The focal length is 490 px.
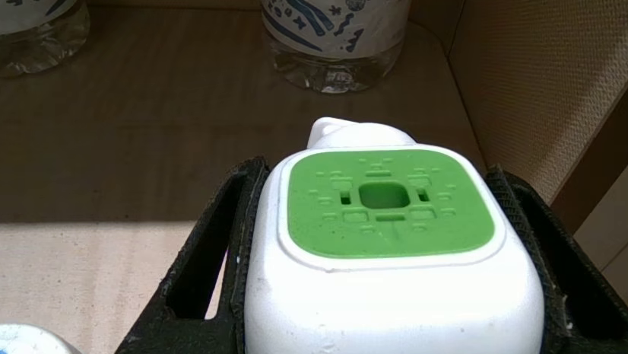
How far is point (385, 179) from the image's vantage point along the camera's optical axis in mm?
93

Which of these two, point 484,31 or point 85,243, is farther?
point 484,31

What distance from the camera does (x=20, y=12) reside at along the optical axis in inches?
9.53

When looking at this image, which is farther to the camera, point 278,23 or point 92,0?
point 92,0

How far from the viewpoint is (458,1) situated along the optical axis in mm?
278

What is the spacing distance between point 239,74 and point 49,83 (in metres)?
0.099

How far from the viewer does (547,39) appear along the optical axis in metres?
0.181

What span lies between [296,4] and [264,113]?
0.054 metres

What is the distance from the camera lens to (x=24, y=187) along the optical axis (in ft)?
0.715

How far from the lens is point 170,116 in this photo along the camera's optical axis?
0.249 metres

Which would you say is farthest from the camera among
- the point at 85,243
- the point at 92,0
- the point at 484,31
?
the point at 92,0

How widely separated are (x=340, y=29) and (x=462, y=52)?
0.254 feet

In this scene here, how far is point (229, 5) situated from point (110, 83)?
0.091 metres

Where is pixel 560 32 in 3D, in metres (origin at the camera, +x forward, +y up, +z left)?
(0.172, 0.051, -0.087)

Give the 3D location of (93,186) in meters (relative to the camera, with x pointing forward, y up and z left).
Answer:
(0.218, -0.004, 0.096)

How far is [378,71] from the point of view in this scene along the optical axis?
259 mm

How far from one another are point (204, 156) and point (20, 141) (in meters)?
0.089

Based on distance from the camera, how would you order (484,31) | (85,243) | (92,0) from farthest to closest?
(92,0) → (484,31) → (85,243)

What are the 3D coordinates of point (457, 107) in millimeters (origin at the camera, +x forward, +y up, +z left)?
(257, 36, -75)

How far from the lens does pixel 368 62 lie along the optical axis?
25.0cm

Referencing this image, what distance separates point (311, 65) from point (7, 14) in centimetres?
14.5

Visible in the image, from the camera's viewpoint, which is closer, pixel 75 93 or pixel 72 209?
pixel 72 209

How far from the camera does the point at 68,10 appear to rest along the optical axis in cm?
25.9
